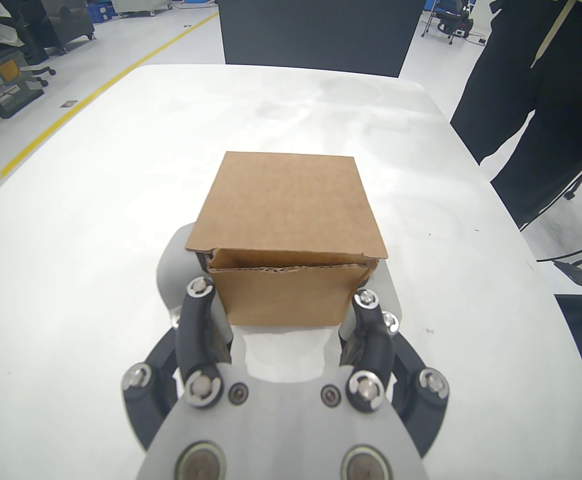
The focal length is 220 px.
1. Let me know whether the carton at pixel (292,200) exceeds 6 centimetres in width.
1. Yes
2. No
1
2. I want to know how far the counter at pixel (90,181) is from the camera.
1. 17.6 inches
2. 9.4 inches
2
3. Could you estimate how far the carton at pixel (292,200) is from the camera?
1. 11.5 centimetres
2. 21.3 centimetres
1
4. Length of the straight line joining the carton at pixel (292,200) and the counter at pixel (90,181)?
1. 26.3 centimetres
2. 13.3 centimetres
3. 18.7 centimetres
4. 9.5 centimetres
1
